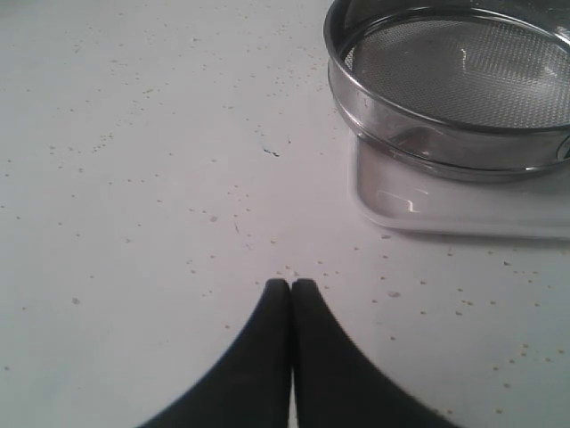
The left/right displacement of the white tray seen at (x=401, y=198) relative to the tool tip is 7.4 centimeters right.
The lateral offset of the sieve from the gripper fingertips is 12.5 centimeters right.
The gripper's remaining advance to be level with the white tray is 16.2 centimeters.
Seen from the wrist camera, the sieve sits off the gripper axis vertically, at 3.3 centimeters up.
Looking down the gripper's axis, the fingertips are behind the sieve by 23.5 centimeters.
